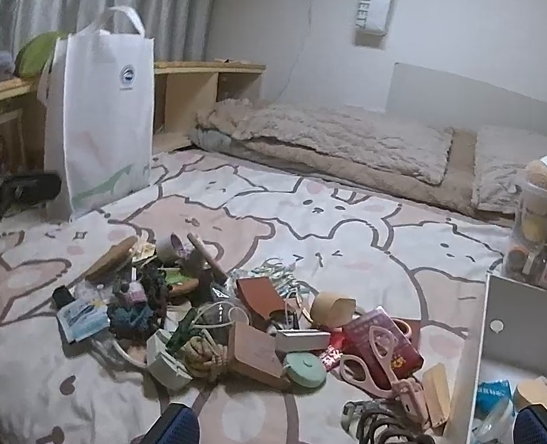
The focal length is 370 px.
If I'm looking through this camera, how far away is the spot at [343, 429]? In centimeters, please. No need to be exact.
31cm
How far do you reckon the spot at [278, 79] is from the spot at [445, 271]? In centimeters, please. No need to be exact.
124cm
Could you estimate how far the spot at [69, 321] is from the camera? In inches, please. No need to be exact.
16in
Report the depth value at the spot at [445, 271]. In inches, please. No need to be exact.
25in
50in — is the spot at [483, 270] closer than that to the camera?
yes
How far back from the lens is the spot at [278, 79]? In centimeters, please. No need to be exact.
159cm
